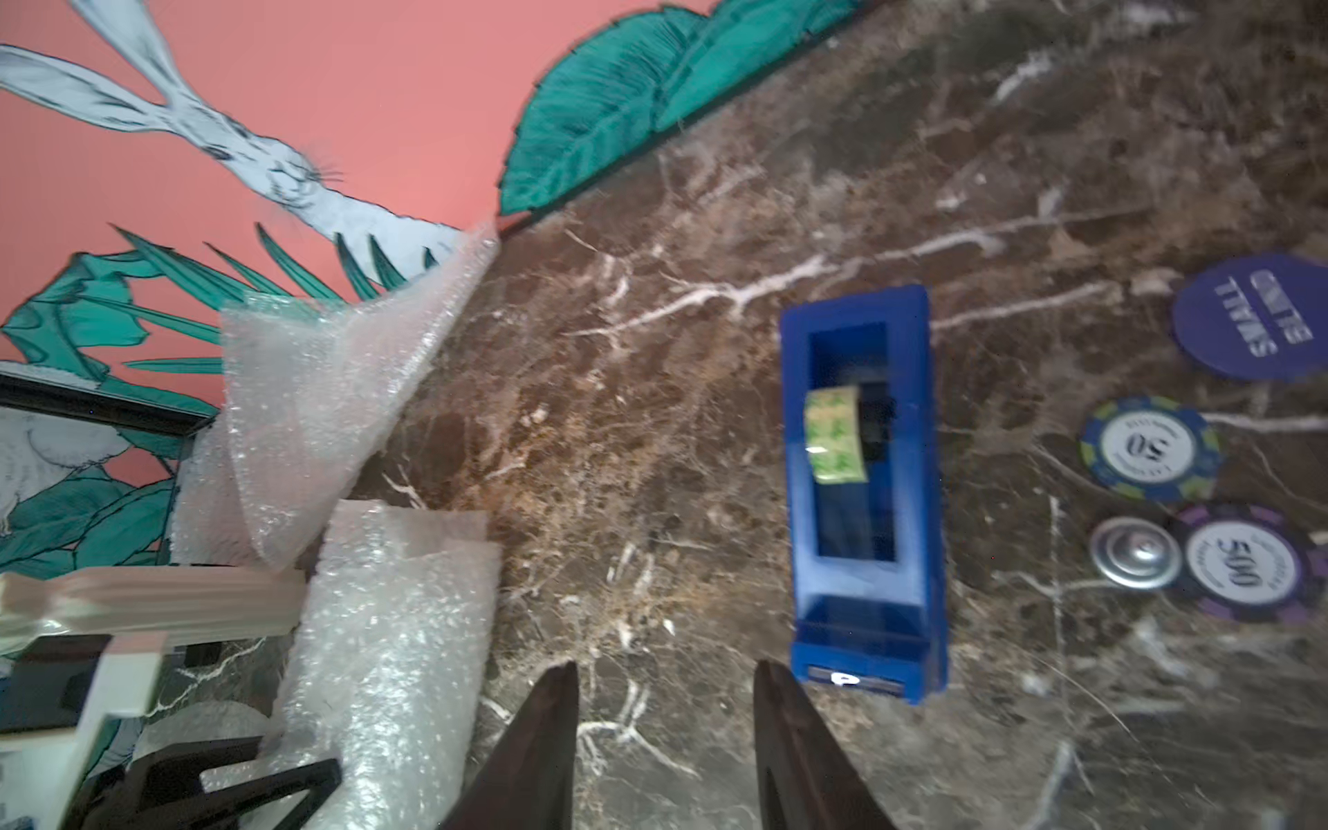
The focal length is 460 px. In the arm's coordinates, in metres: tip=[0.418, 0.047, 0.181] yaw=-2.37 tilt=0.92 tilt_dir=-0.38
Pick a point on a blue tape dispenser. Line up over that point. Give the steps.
Blue tape dispenser: at (867, 489)
Going straight down, the gripper lands at: (817, 643)
Offset right in the image ≈ 0.037 m
Offset up in the image ≈ 0.057 m
Image right, in the arm's axes = (cos(yaw), sin(yaw)) = (cos(-2.37), sin(-2.37)) = (-0.717, -0.697)
Image up, in the arm's axes = (-sin(yaw), cos(yaw)) = (0.697, -0.717)
Move = offset right × image right + offset up × image up = 0.037 × (-0.717, -0.697) + 0.057 × (0.697, -0.717) = (0.013, -0.067) m
Goal = tip + move = (0.418, 0.047) + (0.013, -0.067) = (0.431, -0.020) m
Distance to move = √(0.013² + (-0.067)²) = 0.068 m
Lined up already (within 0.02 m)? 0.068 ≥ 0.02, so no
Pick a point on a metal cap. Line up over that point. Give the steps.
Metal cap: at (1133, 555)
Going straight down, the gripper lands at: (817, 643)
Offset right in the image ≈ 0.123 m
Offset up in the image ≈ 0.034 m
Image right, in the arm's axes = (cos(yaw), sin(yaw)) = (cos(-2.37), sin(-2.37)) = (-0.717, -0.697)
Image up, in the arm's axes = (-sin(yaw), cos(yaw)) = (0.697, -0.717)
Move = offset right × image right + offset up × image up = 0.123 × (-0.717, -0.697) + 0.034 × (0.697, -0.717) = (-0.064, -0.110) m
Goal = tip + move = (0.418, 0.047) + (-0.064, -0.110) = (0.354, -0.063) m
Distance to move = √((-0.064)² + (-0.110)²) = 0.127 m
Lined up already (within 0.02 m)? 0.127 ≥ 0.02, so no
